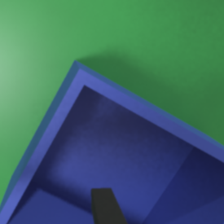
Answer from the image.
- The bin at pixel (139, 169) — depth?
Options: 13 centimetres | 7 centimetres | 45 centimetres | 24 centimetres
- 24 centimetres
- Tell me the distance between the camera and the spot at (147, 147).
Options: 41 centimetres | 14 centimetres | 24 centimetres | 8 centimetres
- 24 centimetres
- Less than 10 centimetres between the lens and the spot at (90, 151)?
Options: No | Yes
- No
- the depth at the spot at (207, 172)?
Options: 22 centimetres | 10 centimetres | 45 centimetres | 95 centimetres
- 22 centimetres
